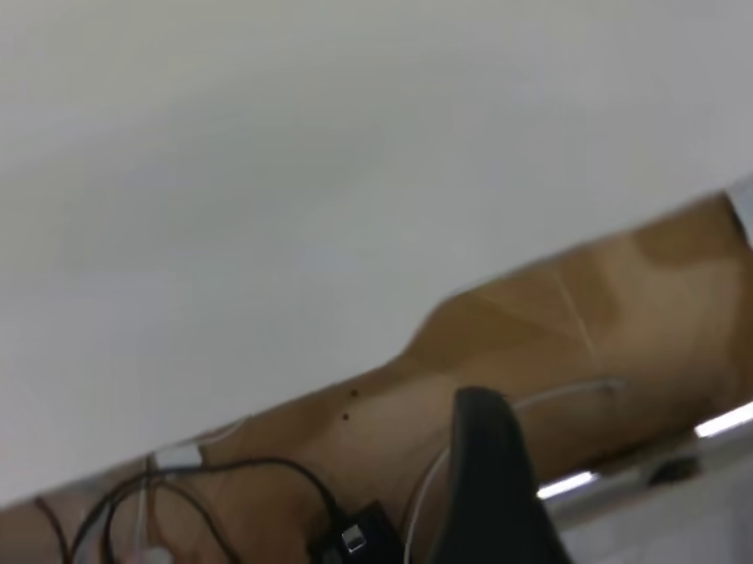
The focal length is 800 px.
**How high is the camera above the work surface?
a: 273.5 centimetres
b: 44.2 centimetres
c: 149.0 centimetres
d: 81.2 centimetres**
b: 44.2 centimetres

